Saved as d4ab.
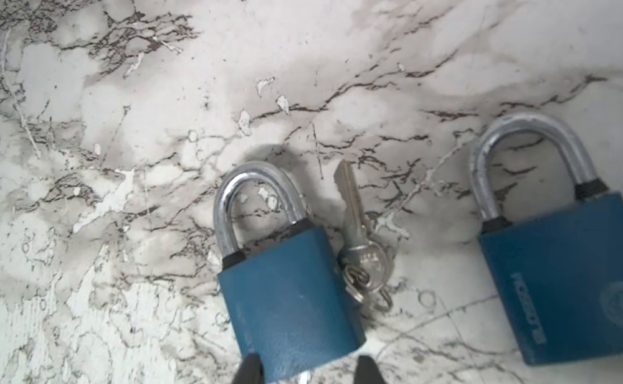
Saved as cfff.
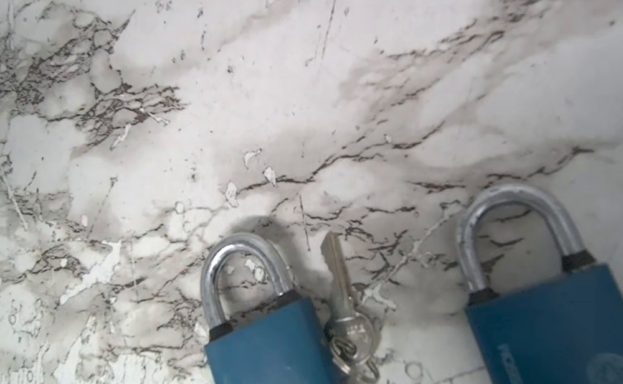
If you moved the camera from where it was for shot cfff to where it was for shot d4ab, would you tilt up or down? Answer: down
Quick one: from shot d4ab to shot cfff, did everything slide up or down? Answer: down
